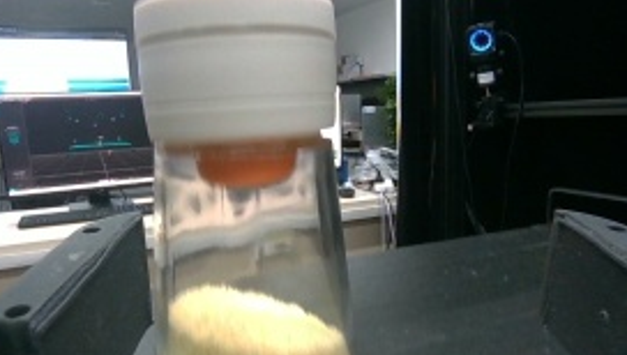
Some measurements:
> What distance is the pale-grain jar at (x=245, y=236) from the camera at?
12.8 cm or so.
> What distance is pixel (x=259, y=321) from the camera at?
13.0 cm or so.
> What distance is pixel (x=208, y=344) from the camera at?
13.0 cm or so.
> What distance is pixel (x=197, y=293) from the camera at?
13.2 cm or so.
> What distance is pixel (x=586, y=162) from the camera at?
106.5 cm or so.
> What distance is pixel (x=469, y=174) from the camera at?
133.5 cm or so.
